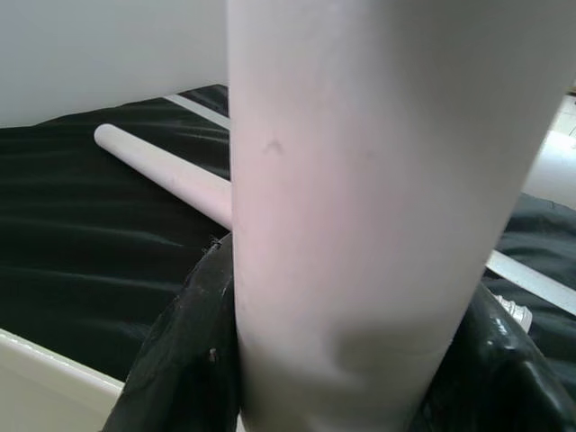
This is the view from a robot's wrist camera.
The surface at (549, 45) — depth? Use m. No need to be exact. Around 0.04 m.
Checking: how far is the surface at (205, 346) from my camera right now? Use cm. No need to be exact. The surface at (205, 346) sits about 6 cm away.
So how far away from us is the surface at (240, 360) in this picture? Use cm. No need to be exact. Looks like 6 cm.
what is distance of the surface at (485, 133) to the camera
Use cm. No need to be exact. Its depth is about 4 cm.
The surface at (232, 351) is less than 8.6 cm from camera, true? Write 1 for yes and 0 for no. 1
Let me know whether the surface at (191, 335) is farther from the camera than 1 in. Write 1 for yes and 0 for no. 1
